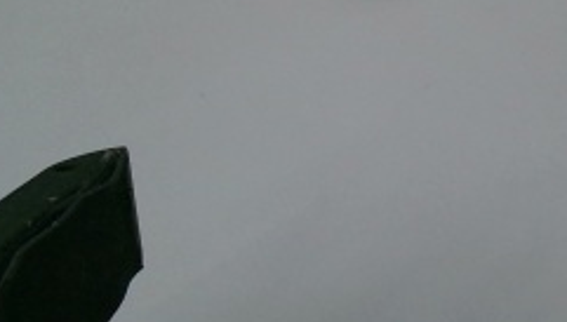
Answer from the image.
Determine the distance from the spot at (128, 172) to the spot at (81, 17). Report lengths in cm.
26 centimetres

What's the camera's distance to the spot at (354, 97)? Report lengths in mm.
239 millimetres

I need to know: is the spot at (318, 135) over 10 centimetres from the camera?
yes

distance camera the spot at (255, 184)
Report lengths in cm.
21 centimetres

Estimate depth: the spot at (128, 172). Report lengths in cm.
9 centimetres

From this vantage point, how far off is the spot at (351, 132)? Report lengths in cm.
22 centimetres

